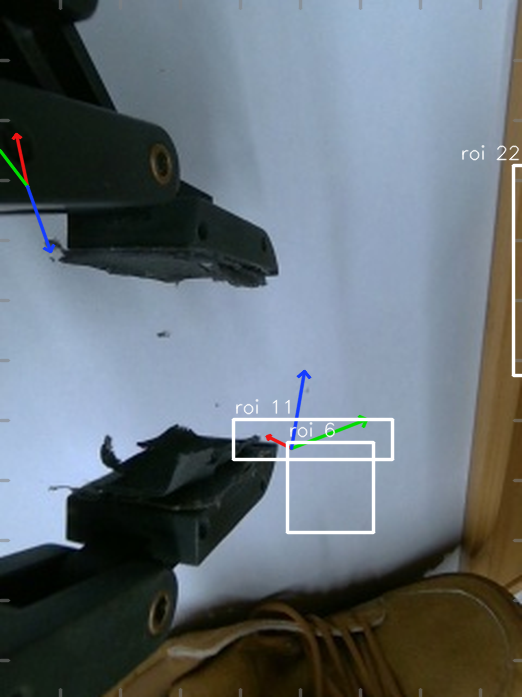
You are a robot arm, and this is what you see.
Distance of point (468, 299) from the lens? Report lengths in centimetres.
approximately 23.0 cm
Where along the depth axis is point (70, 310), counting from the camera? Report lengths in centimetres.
approximately 15.7 cm
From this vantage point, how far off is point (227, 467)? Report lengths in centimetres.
approximately 9.5 cm
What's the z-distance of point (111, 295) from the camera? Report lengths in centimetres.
approximately 16.0 cm
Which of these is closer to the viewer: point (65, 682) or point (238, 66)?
point (65, 682)
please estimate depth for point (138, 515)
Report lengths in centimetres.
approximately 7.9 cm
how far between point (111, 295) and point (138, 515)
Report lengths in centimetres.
approximately 9.7 cm
